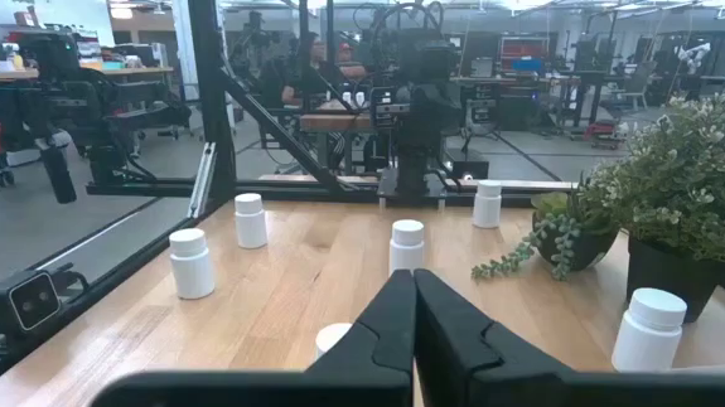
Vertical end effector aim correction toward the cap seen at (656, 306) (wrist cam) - Down
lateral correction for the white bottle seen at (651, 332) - Right
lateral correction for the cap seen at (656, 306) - Right by 21 cm
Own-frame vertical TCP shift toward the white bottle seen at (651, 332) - Down
